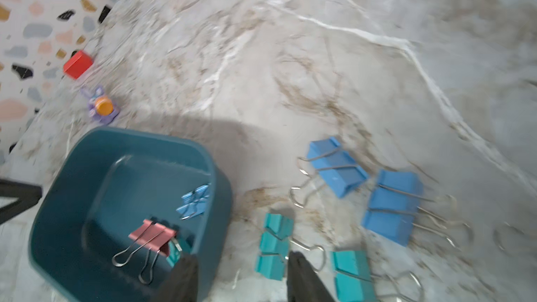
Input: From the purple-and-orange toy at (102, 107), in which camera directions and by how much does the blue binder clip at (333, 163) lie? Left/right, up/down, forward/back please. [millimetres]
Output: right by 319, down by 63, back by 183
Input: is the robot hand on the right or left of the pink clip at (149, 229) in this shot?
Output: right
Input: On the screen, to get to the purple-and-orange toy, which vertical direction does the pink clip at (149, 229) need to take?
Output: up
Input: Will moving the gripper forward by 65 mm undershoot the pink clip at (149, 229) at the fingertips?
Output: yep
